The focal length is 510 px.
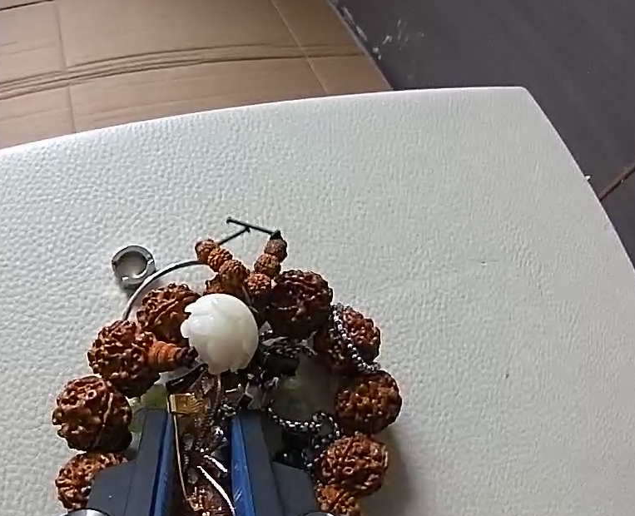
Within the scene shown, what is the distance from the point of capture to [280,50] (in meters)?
0.865

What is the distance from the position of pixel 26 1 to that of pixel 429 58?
0.747 meters

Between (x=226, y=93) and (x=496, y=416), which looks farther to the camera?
(x=226, y=93)

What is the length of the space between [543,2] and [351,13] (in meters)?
0.469

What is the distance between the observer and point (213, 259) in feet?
0.427

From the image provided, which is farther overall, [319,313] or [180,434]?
[319,313]

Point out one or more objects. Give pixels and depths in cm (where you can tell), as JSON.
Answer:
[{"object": "white table", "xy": [487, 230], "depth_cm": 19.1}, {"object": "white carved bead", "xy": [220, 320], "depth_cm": 11.4}, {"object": "small silver ring", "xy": [131, 265]}, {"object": "dark chain", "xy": [300, 426]}, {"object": "flattened cardboard", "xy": [162, 22], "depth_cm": 82.9}]

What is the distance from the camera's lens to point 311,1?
0.972 m

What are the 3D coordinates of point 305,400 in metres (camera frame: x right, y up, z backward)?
(-0.003, -0.039, -0.136)

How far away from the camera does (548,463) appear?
0.511 ft

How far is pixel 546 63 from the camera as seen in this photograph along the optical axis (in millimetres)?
589

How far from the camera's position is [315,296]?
0.130 meters

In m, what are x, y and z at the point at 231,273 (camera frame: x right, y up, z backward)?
(-0.021, -0.004, -0.123)

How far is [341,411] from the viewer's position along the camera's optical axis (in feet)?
0.433

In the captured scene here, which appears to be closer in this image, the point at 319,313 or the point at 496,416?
the point at 319,313

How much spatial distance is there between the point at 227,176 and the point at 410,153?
0.074m

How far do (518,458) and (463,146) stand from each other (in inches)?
4.91

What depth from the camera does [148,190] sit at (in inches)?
6.21
